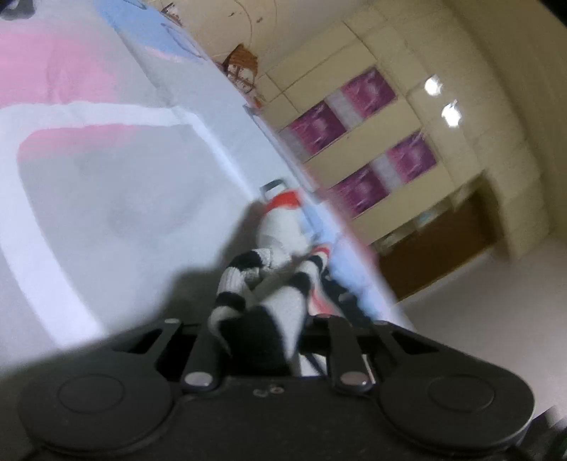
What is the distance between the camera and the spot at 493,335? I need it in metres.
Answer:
The depth is 1.87 m.
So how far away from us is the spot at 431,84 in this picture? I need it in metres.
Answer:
Roughly 1.85 m from the viewpoint.
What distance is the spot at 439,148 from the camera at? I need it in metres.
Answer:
Roughly 2.09 m.
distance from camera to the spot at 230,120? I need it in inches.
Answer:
Estimated at 14 in.
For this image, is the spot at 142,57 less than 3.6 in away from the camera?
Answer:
No
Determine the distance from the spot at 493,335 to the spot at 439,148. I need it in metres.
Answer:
Looks like 1.96 m.
